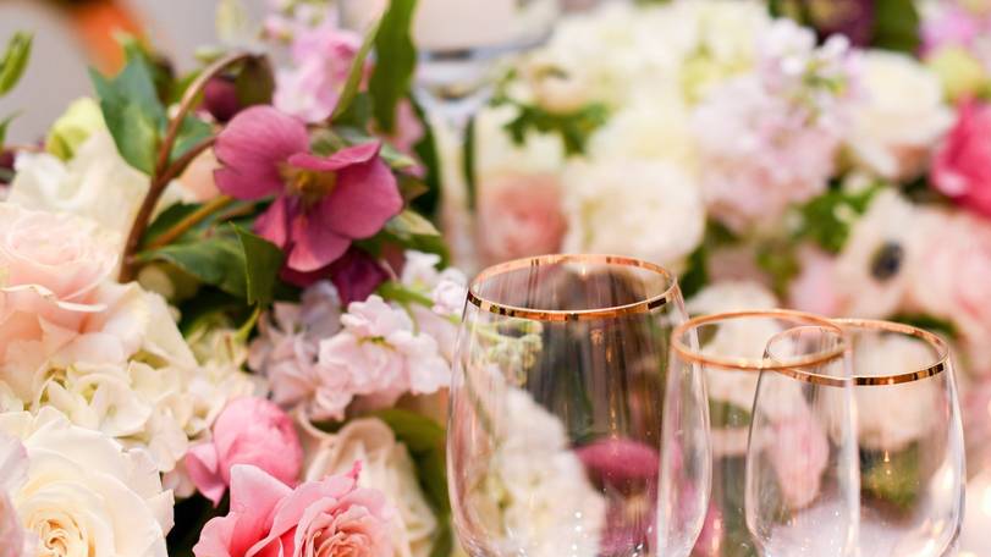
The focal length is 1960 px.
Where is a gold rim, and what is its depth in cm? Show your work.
Location: (572, 313)
Opposite edges: (469, 291), (677, 288)
Apparent size = √((677 - 469)² + (291 - 288)²) = 208 px
Actual size ≈ 6.3 cm
Depth = focal length × actual size / apparent size = 1960 × 6.3 / 208 = 59.4 cm
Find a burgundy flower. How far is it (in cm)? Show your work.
Location: (306, 187)
Opposite edges: (220, 136), (379, 229)
Apparent size = √((379 - 220)² + (229 - 136)²) = 184 px
Actual size ≈ 6.3 cm
Depth = focal length × actual size / apparent size = 1960 × 6.3 / 184 = 67.1 cm
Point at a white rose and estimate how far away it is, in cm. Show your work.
Location: (87, 183)
Opposite edges: (16, 175), (186, 197)
Apparent size = √((186 - 16)² + (197 - 175)²) = 171 px
Actual size ≈ 6.1 cm
Depth = focal length × actual size / apparent size = 1960 × 6.1 / 171 = 69.9 cm
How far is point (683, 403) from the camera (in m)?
0.574
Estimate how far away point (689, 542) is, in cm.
58.1
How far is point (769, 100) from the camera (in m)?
0.846
